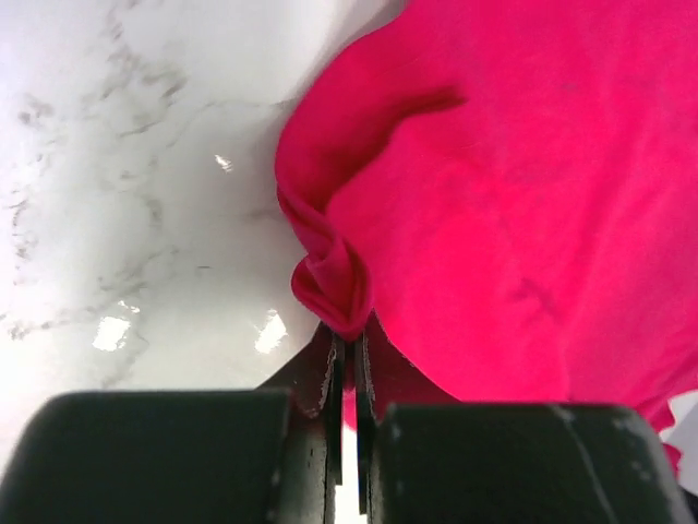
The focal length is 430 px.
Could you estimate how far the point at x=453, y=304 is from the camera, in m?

The camera is 0.204 metres from the point at x=453, y=304.

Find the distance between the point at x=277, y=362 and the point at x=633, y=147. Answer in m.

approx 0.210 metres

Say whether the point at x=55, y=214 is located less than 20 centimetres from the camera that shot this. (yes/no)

yes

